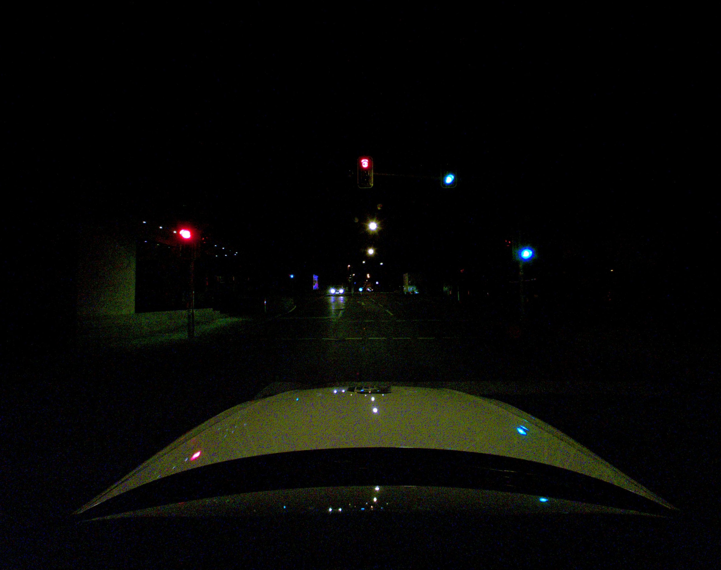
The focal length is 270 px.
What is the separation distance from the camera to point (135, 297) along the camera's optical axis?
7782 millimetres

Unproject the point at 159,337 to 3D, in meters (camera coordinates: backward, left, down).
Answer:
(-7.73, 5.90, 1.54)

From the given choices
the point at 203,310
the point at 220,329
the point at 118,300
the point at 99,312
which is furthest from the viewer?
the point at 203,310

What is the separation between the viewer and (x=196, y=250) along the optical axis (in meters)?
8.33

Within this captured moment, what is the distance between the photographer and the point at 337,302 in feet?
82.9

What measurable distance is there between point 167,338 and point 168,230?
314 centimetres

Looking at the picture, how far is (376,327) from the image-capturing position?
977 cm

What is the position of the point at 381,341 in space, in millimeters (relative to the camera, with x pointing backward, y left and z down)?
(-7442, -443, 1571)

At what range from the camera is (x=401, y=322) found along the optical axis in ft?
36.0

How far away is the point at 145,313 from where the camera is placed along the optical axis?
8158 millimetres

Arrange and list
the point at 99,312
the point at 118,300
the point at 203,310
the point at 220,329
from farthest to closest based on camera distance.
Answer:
the point at 203,310 → the point at 220,329 → the point at 118,300 → the point at 99,312

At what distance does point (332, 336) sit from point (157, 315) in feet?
18.7

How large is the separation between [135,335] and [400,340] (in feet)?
25.0

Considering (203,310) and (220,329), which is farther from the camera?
(203,310)

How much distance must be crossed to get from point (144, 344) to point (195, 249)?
2.98 metres

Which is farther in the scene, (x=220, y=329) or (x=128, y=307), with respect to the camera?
(x=220, y=329)

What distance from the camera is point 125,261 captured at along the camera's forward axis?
7.54 meters

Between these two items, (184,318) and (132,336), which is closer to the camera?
(132,336)

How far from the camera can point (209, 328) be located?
31.6ft

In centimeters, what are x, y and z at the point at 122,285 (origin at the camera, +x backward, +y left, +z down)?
(-742, 669, 7)

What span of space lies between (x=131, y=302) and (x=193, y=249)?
84.7 inches

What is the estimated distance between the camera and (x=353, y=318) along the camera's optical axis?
12577mm

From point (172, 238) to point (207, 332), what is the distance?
341 cm
